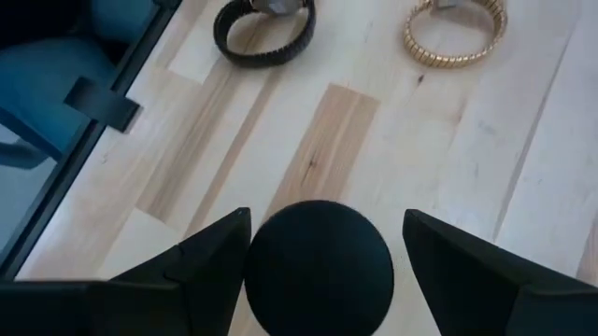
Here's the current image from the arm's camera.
How far away does the spot at pixel (340,145) sit from the point where this was shot? -> The camera is 20.3cm from the spot at pixel (340,145).
How far is the spot at pixel (491,282) from me, looking through this camera? -> Approximately 6.4cm.
depth check: the spot at pixel (510,47) vs the spot at pixel (282,254), which is farther -> The farther one is the spot at pixel (510,47).
Determine whether the spot at pixel (364,231) or the spot at pixel (340,162) is closer to the camera. -> The spot at pixel (364,231), it seems.
What's the spatial distance between the spot at pixel (340,162) and the spot at pixel (560,165)? -> It comes to 13.3cm.
Measure the straight-line distance from the spot at pixel (491,282) to the spot at pixel (340,145). -> About 14.5cm, straight-line.
Report the depth value at the spot at pixel (560,165). -> Roughly 18.3cm from the viewpoint.
